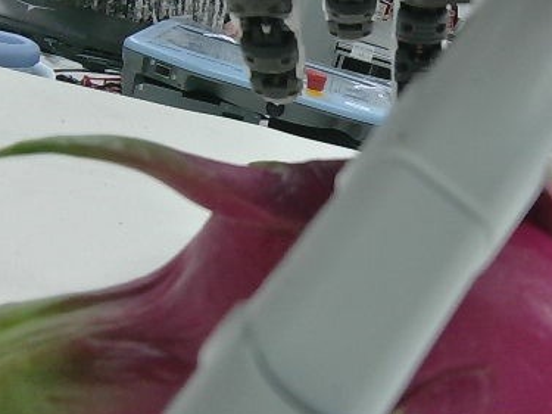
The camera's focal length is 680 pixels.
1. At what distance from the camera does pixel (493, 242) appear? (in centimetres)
7.5
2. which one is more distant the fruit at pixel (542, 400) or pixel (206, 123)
pixel (206, 123)
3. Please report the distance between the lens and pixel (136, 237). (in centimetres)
30.5
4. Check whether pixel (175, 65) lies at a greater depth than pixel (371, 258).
yes
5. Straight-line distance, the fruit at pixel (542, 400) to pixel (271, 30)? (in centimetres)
9.4
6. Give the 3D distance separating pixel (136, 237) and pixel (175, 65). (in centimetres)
42.3
